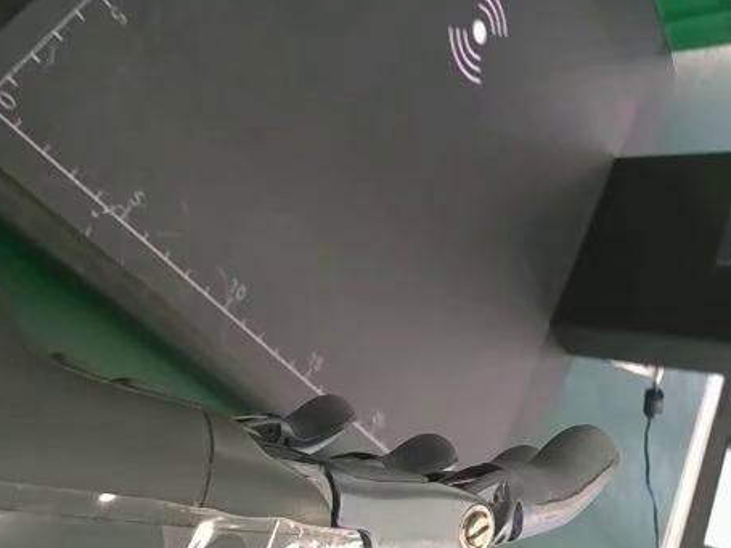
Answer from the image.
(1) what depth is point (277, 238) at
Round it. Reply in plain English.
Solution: The depth of point (277, 238) is 26 cm.
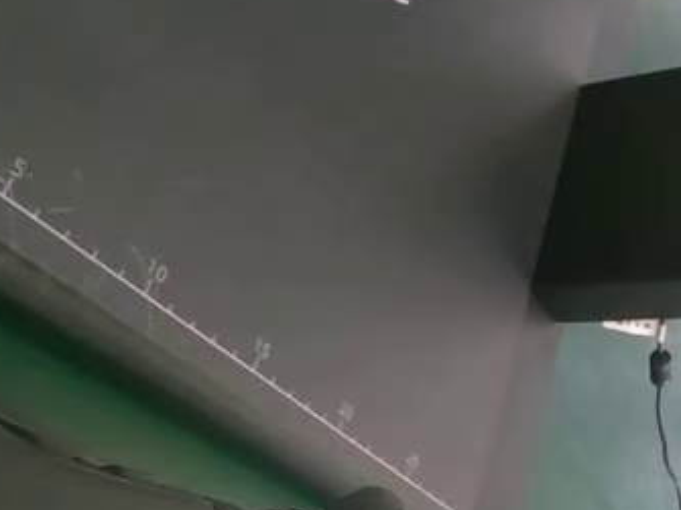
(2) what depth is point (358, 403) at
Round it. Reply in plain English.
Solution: The depth of point (358, 403) is 33 cm.
